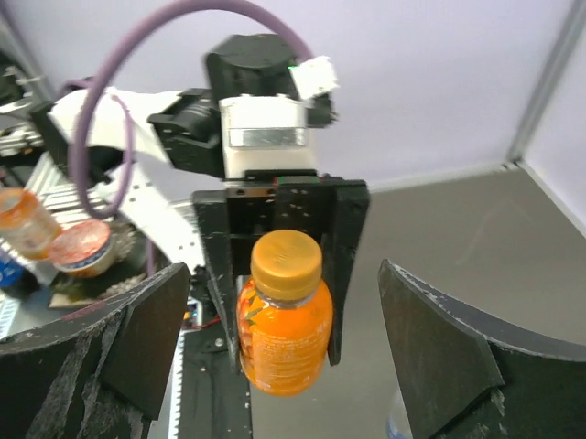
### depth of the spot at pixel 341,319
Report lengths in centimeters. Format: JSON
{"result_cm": 25.9}

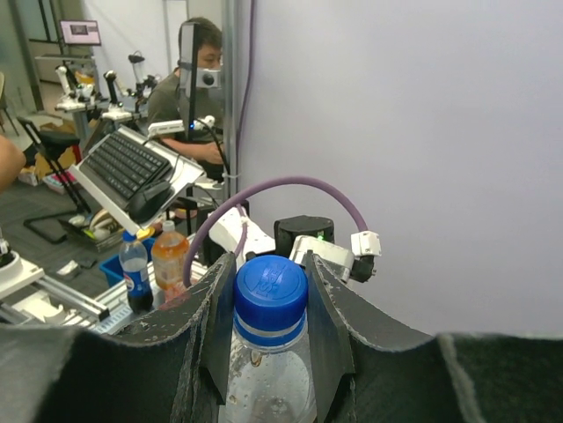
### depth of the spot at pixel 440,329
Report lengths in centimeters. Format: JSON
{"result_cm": 75.5}

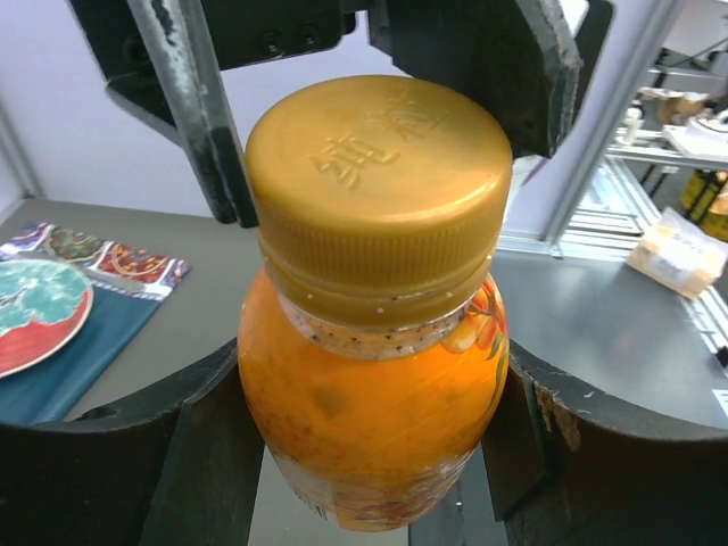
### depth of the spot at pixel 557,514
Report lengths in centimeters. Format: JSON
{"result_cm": 7.8}

